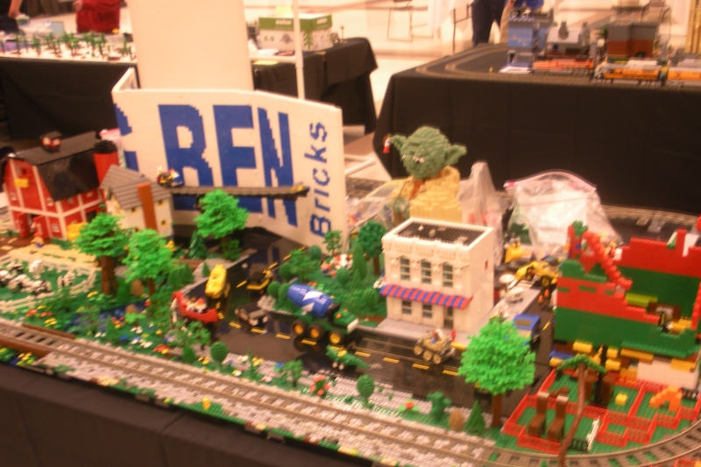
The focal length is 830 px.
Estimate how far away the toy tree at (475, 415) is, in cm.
138.3
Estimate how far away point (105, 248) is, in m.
1.898
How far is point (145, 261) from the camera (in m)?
1.897
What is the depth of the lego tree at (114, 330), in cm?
173.7
